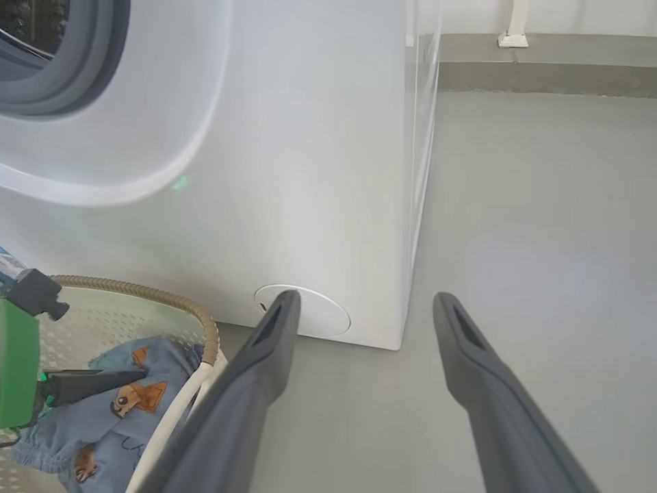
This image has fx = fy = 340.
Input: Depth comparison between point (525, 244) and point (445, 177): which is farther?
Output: point (445, 177)
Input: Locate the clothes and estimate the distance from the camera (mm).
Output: (123, 418), 309 millimetres
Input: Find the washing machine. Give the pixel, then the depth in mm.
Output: (302, 171), 211 millimetres
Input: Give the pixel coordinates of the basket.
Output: (143, 296)
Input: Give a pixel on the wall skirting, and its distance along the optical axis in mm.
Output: (601, 71), 656 millimetres
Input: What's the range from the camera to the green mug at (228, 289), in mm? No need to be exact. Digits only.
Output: Not in this picture.
